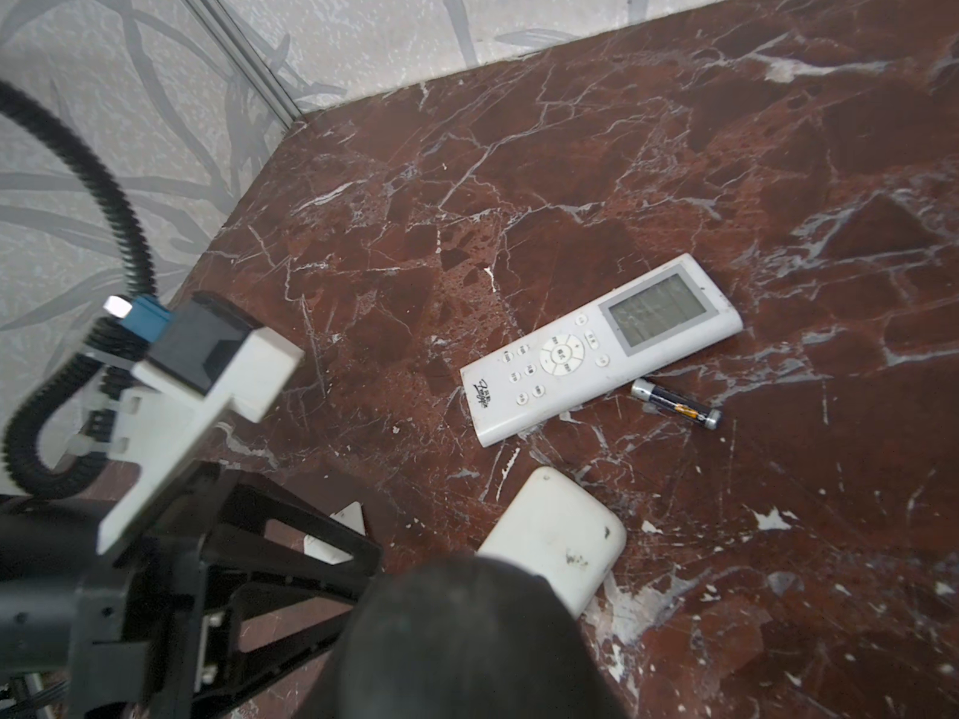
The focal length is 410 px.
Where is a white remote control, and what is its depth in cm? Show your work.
Pixel: (664, 315)
Edge pixels: (470, 406), (718, 289)
Apparent size = √((718 - 470)² + (406 - 289)²) = 274 px
Physical size ≈ 15.3 cm
Depth = focal length · physical size / apparent size = 410 · 15.3 / 274 = 22.9 cm
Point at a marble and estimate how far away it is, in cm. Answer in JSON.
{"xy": [817, 141], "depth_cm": 25.3}
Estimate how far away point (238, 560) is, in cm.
14.8
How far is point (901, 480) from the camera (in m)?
0.17
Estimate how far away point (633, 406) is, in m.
0.23
